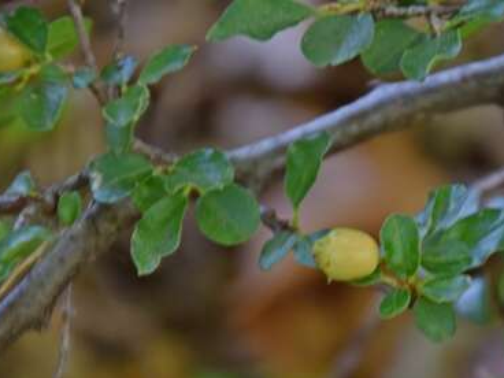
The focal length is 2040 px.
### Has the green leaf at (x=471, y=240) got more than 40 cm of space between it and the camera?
yes

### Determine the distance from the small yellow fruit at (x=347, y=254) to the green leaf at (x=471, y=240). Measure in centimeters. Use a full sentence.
The estimated distance from the green leaf at (x=471, y=240) to the small yellow fruit at (x=347, y=254) is 3.4 cm.

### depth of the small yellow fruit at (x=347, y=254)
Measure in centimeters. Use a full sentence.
As far as I can tell, the small yellow fruit at (x=347, y=254) is 48.1 cm from the camera.

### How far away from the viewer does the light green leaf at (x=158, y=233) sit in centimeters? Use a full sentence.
The light green leaf at (x=158, y=233) is at a depth of 48.2 cm.

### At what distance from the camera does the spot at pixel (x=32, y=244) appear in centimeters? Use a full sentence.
The spot at pixel (x=32, y=244) lies at roughly 50.6 cm from the camera.

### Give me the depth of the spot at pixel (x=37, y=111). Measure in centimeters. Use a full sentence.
The estimated depth of the spot at pixel (x=37, y=111) from the camera is 50.6 cm.

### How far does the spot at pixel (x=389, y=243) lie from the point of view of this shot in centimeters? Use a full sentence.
The camera is separated from the spot at pixel (x=389, y=243) by 48.8 cm.

